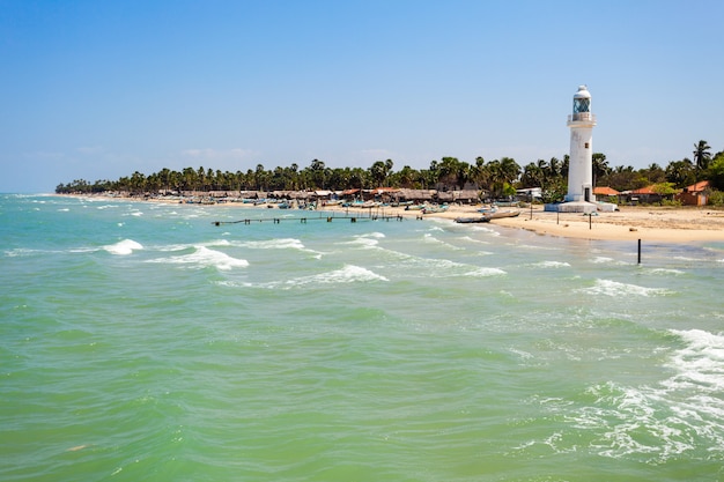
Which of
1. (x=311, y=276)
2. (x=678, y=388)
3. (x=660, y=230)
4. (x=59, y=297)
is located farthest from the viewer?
(x=660, y=230)

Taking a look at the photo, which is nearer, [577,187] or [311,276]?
[311,276]

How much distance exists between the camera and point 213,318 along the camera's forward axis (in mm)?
19312

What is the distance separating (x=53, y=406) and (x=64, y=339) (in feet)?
17.6

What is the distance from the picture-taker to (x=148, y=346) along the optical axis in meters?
16.1

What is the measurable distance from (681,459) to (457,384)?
14.8 ft

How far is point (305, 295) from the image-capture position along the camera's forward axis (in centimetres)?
2323

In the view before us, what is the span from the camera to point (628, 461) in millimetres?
9453

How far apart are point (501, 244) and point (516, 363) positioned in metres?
30.3

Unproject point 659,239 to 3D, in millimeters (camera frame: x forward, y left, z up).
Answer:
(44281, -20943, 81)

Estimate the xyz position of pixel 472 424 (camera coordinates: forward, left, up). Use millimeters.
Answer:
(10867, -1906, -3174)

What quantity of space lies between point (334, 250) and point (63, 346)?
2591 centimetres

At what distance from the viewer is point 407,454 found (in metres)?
9.73

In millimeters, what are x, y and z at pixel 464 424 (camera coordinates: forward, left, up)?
(10867, -1766, -3174)

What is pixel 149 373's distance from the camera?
45.0ft

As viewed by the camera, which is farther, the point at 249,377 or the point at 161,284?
the point at 161,284

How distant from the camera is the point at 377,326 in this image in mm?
18109

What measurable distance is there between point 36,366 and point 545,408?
1113 centimetres

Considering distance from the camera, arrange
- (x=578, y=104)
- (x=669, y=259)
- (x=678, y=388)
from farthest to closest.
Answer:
(x=578, y=104) → (x=669, y=259) → (x=678, y=388)

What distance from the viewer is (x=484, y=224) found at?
6650cm

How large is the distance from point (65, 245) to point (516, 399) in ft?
136

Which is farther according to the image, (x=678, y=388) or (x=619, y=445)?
(x=678, y=388)

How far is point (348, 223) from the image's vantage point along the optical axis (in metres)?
71.9
